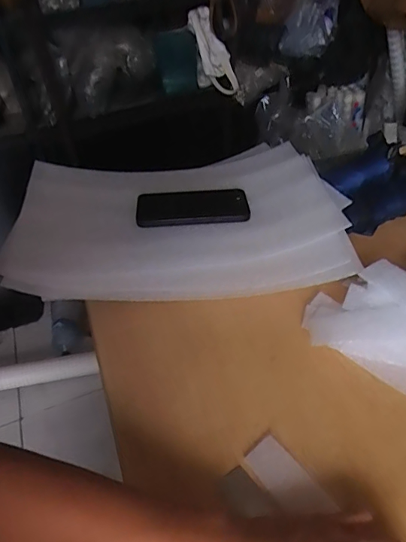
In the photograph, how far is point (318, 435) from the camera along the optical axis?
1.379ft

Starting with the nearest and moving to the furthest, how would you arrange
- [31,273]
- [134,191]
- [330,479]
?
[330,479] < [31,273] < [134,191]

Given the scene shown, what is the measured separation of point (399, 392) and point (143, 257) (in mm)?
324

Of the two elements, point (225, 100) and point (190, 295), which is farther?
point (225, 100)

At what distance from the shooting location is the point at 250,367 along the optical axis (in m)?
0.480

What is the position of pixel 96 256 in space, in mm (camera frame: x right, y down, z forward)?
(-131, -18, 568)

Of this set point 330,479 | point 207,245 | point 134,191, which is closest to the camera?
point 330,479

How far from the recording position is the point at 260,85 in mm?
1356

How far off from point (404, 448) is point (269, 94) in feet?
3.905

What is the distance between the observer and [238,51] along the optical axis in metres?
1.384

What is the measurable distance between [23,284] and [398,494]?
422mm

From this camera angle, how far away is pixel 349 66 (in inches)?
54.98

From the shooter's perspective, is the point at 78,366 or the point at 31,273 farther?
the point at 78,366

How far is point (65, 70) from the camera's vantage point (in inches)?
47.75

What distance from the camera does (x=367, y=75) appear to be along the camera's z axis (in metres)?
1.395

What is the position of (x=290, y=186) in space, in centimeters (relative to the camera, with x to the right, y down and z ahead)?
(12.4, -12.0, 65.1)

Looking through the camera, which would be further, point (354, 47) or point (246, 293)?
point (354, 47)

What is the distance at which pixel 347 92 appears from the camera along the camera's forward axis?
141.7 centimetres

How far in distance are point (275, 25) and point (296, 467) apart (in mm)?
1234

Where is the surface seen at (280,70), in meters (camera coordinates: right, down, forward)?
(0.231, -0.601, 1.370)

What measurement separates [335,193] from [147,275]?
27.7 centimetres

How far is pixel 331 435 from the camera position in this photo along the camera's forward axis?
419mm

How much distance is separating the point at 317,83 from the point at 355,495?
1.332 meters
